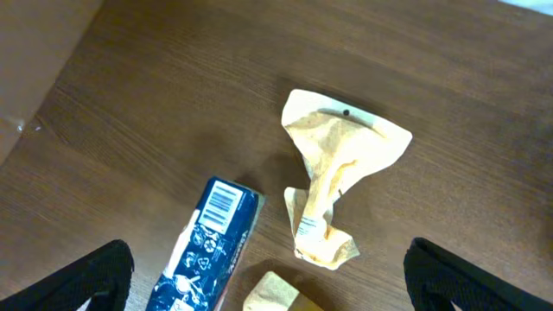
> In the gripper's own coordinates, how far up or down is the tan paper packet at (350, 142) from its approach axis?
Move 0.050 meters down.
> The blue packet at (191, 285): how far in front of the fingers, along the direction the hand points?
0.116 meters.
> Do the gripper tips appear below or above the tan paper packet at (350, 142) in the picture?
The gripper tips appear below the tan paper packet at (350, 142) in the picture.
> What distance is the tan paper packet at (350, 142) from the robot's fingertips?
Distance is 0.230 meters.
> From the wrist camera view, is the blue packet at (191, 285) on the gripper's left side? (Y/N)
Y
